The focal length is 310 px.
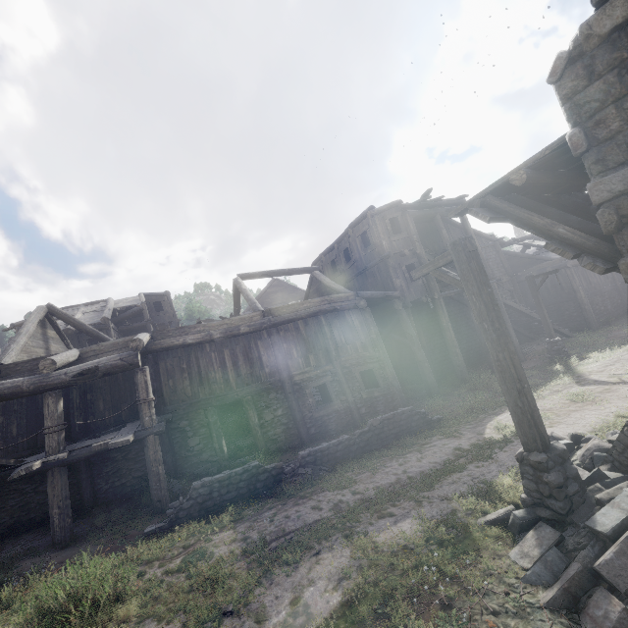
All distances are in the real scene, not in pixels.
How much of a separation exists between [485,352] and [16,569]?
2013 cm

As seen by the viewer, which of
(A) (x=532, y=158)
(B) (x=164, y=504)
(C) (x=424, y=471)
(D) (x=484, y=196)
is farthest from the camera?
(B) (x=164, y=504)

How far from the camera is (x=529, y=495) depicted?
5008 mm

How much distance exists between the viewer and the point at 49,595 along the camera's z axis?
5309 millimetres

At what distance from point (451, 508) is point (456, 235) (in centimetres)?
2051

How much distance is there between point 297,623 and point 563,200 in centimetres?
1001

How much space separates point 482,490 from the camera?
235 inches

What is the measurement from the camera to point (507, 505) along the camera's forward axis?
217 inches

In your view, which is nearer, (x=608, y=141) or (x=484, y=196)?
(x=608, y=141)

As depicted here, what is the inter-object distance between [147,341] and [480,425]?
1172 centimetres

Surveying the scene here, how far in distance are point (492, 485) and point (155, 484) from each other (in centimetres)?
865

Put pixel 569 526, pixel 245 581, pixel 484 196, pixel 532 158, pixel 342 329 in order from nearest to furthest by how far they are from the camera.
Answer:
1. pixel 569 526
2. pixel 245 581
3. pixel 532 158
4. pixel 484 196
5. pixel 342 329

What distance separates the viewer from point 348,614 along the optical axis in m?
4.10

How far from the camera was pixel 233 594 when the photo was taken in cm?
479

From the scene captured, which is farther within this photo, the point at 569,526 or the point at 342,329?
the point at 342,329

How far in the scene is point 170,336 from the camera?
39.7ft

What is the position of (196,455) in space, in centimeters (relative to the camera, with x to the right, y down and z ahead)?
(-428, 517, 1145)

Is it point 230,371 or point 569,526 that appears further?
point 230,371

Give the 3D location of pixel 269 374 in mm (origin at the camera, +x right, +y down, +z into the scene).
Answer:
(-1850, 2500, 13008)

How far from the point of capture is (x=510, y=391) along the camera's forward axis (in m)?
5.00

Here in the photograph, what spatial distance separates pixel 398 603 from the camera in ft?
13.4

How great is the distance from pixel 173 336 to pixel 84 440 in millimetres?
4236

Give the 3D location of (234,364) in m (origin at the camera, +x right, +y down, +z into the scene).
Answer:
(-3.23, 2.04, 12.67)
